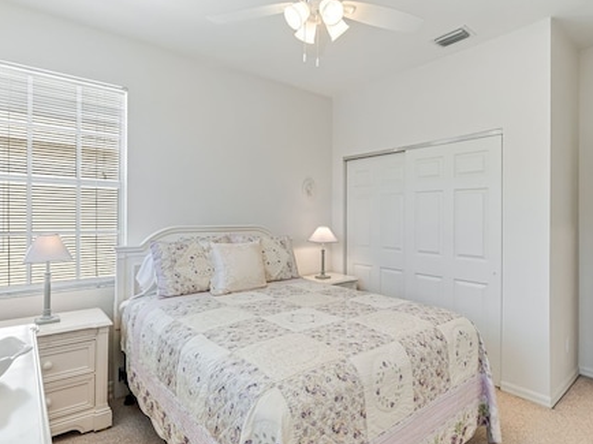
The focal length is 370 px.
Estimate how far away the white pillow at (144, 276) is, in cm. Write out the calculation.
Endpoints: (147, 253), (151, 290)
Real span ≈ 28.3 cm
Apparent span = √((151 − 147)² + (290 − 253)²) = 37 px
Depth = focal length × real span ÷ apparent span = 370 × 28.3 ÷ 37 = 283.0 cm
